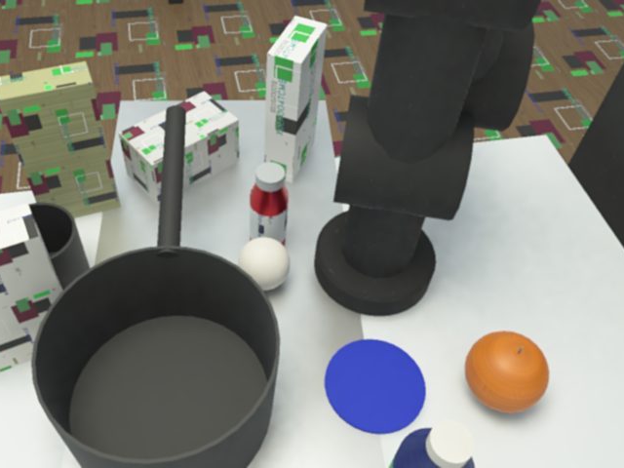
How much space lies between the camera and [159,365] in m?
0.616

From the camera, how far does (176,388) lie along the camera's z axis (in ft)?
1.976

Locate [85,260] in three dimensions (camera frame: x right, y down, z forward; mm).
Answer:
(-239, 28, 653)

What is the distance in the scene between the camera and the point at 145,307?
0.630 m

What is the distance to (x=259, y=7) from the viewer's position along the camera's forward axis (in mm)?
2480

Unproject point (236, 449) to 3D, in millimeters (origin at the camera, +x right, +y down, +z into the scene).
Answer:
(-60, 173, 501)

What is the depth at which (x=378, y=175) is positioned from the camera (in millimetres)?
543

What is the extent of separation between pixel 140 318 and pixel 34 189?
0.189 meters

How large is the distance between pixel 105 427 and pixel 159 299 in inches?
5.14

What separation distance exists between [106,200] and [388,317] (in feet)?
1.155

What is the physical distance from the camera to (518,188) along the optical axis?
2.703ft

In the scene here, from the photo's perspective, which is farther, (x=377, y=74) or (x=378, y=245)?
(x=378, y=245)

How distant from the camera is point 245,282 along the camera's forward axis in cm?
56.6

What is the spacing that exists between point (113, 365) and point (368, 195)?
30.0cm

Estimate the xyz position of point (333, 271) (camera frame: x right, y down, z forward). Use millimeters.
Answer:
(23, 40, 669)

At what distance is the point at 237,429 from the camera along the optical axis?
46.8cm

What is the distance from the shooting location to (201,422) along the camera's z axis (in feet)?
1.912

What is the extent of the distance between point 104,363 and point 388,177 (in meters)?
0.330

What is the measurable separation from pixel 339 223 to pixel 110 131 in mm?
1451
